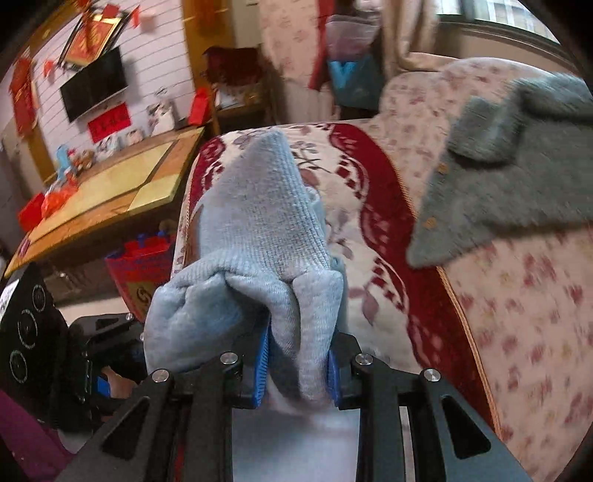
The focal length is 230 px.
From the camera, how far is pixel (228, 242)? Answer in a sentence.
I'd estimate 11.7 centimetres.
So which is further, pixel (185, 114) or pixel (335, 374)? Tell me briefly.
Probably pixel (185, 114).
Which sits in front relative to the camera, pixel (375, 218) or pixel (192, 72)? Answer in a sentence.
That would be pixel (375, 218).
distance pixel (458, 377) and pixel (228, 242)
Tell me briefly.
~38.8 centimetres
Okay, pixel (458, 377) versus pixel (371, 402): which one's closer to the camera? Answer in a sentence.
It's pixel (371, 402).
how far pixel (375, 218) from pixel (371, 402)
Answer in a sentence.
My estimate is 45.9 centimetres.
